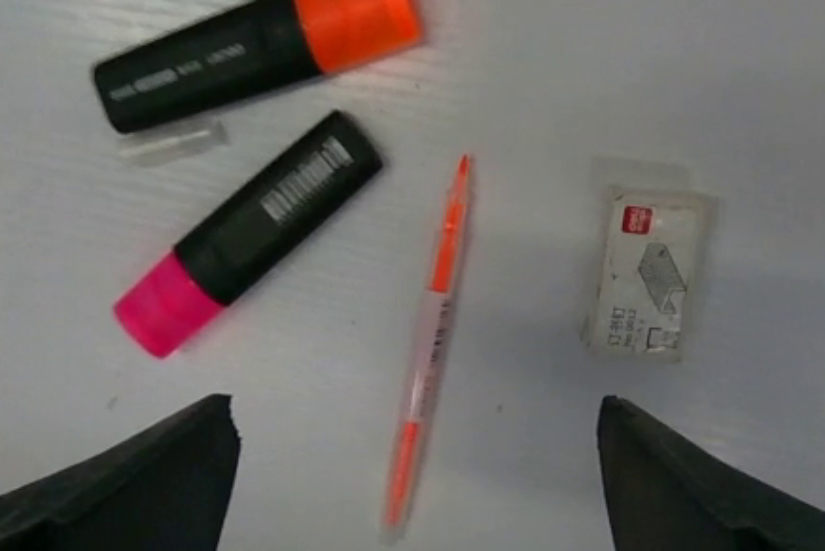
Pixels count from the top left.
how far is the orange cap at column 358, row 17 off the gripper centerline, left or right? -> 20 mm left
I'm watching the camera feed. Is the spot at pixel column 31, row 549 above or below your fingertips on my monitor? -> below
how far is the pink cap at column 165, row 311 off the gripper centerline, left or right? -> 88 mm left
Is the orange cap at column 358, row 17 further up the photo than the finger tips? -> yes
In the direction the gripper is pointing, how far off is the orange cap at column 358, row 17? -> 126 mm
